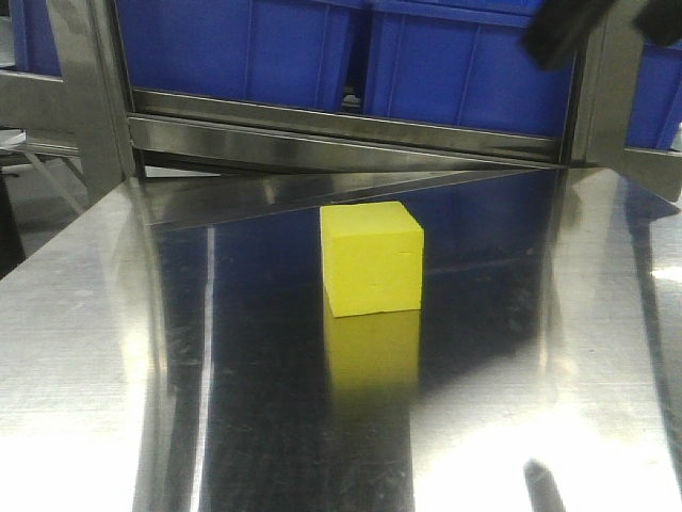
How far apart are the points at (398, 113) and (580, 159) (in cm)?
24.9
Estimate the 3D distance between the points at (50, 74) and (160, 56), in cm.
15.7
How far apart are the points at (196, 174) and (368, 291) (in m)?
0.478
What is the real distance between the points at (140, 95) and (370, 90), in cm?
31.3
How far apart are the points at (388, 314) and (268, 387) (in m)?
0.104
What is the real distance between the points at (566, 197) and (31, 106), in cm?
72.6
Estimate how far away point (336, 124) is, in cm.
70.7
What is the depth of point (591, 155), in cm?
67.6
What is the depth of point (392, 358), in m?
0.373
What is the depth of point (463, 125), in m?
0.740
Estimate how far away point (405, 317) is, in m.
0.361
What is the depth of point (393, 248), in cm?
34.0
